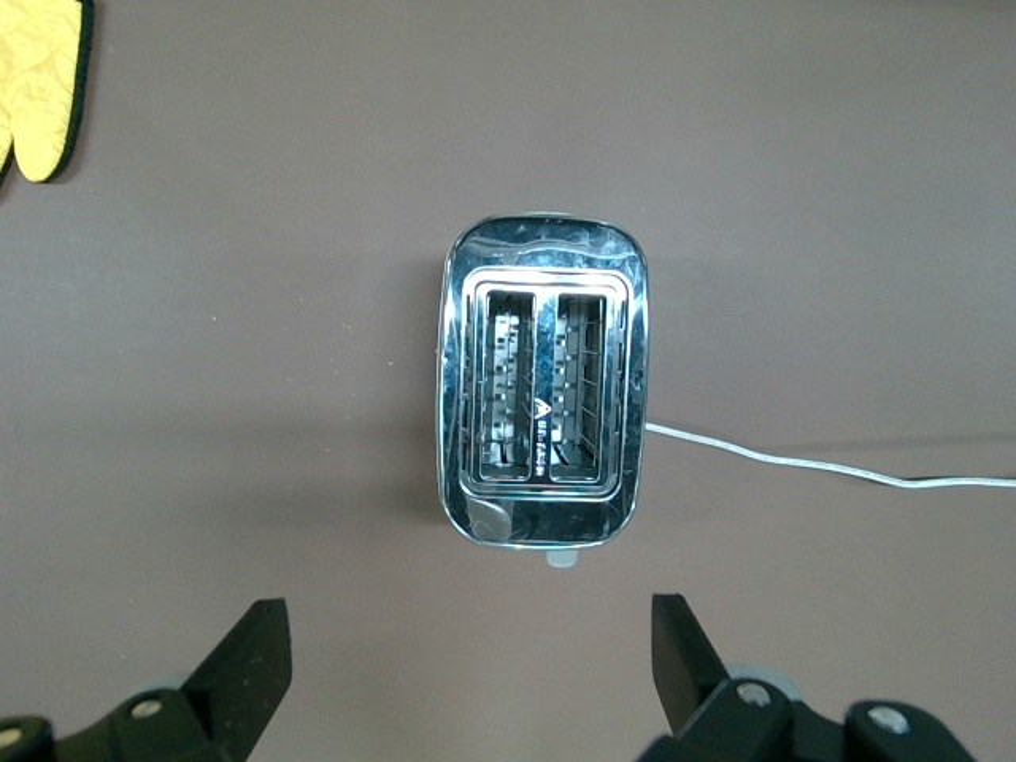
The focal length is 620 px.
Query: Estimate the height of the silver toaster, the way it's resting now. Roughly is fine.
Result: It stands 7 inches high.
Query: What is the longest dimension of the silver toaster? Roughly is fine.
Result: That's around 10 inches.
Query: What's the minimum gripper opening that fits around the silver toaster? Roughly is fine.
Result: roughly 6 inches
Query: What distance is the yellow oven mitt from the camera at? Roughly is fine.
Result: I'd say 23 inches.
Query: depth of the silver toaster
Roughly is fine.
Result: About 18 inches from the camera.
